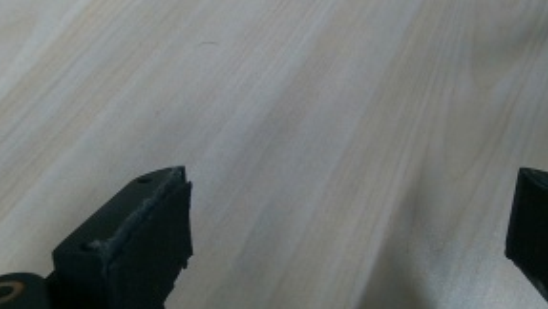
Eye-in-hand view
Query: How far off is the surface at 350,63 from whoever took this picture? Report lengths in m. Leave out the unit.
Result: 0.159
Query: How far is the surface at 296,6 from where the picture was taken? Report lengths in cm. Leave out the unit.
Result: 17.3
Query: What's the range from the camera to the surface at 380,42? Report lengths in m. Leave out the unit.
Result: 0.165
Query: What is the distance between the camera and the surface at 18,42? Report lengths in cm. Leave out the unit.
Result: 16.1
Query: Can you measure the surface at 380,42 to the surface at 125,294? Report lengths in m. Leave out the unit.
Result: 0.136
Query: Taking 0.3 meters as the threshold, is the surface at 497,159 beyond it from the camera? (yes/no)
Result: no
